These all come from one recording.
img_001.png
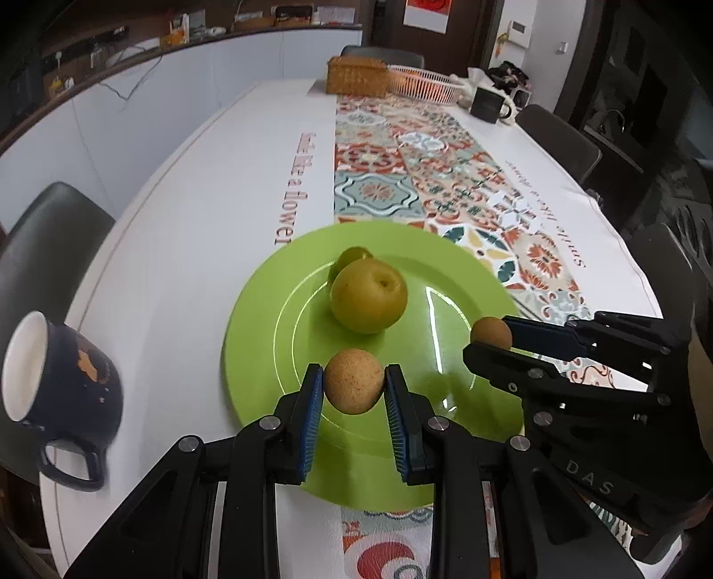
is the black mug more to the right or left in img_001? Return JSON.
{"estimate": "right"}

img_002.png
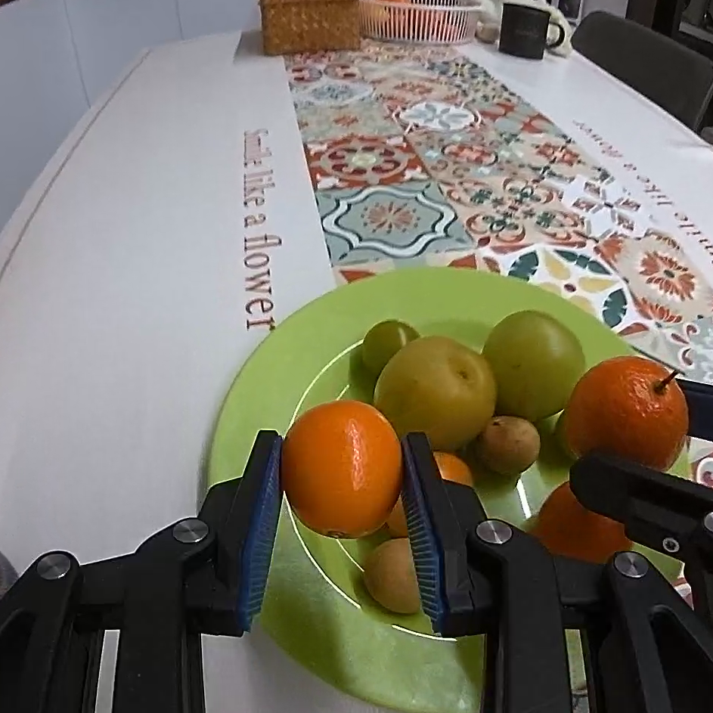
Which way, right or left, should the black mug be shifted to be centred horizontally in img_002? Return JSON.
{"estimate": "left"}

